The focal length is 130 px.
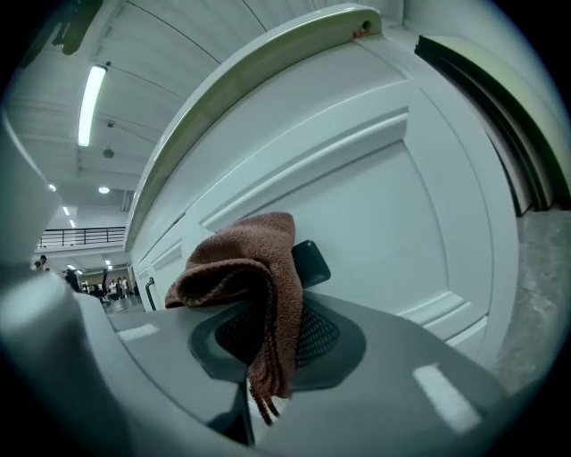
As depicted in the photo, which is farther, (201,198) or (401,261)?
(201,198)

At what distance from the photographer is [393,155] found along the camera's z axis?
7.6 cm

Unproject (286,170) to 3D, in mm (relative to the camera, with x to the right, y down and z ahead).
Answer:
(1, -43, 102)

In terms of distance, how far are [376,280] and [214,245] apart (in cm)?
12.6

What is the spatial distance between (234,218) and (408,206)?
15.1cm

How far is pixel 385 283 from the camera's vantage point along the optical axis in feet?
0.275

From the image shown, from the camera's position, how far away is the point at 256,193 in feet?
0.378

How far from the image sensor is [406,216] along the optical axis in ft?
0.251

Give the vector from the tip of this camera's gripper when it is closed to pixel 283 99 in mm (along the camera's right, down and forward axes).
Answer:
(5, -178, 0)

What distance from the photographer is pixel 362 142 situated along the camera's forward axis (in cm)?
8.1

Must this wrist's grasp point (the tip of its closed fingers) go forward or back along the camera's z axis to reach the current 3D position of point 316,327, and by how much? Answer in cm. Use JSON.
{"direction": "back", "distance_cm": 4.0}

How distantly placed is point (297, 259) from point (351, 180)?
0.226 ft

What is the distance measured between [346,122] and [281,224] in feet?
0.299

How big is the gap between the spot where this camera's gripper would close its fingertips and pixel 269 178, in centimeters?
9.2

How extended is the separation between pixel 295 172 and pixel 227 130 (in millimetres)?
113

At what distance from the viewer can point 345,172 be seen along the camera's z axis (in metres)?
0.092

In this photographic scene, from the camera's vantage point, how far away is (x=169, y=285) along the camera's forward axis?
22.7 centimetres

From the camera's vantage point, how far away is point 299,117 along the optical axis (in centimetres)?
10.1

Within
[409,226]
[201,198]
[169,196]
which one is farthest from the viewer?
[169,196]

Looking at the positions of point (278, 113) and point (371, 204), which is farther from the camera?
point (278, 113)

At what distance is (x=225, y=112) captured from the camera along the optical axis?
5.48 inches

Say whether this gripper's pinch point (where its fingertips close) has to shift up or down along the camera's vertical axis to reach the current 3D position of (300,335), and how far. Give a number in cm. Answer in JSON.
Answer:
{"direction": "down", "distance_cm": 2.4}

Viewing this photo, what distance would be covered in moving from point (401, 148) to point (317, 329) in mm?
135

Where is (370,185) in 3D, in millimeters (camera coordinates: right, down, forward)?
(61, -28, 86)

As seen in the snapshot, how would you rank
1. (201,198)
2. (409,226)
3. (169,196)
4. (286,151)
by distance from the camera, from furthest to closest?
1. (169,196)
2. (201,198)
3. (286,151)
4. (409,226)

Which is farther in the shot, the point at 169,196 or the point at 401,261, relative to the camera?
the point at 169,196

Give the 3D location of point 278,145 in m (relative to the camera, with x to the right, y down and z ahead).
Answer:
(-0.006, -0.066, 0.104)
